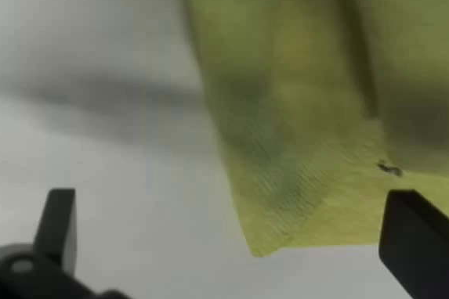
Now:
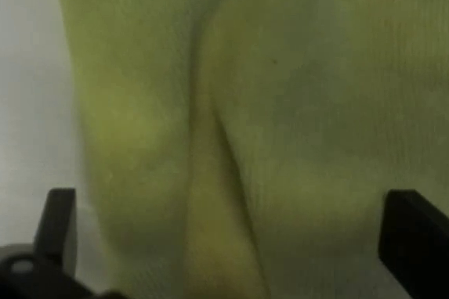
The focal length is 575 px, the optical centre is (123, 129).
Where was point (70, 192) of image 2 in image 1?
on the gripper
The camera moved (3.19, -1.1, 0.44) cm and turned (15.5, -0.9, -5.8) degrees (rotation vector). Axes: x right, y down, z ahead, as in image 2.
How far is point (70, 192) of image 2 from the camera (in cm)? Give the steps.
In image 1: it moves with the camera, so can't triangulate
Estimated depth ≈ 15.1 cm
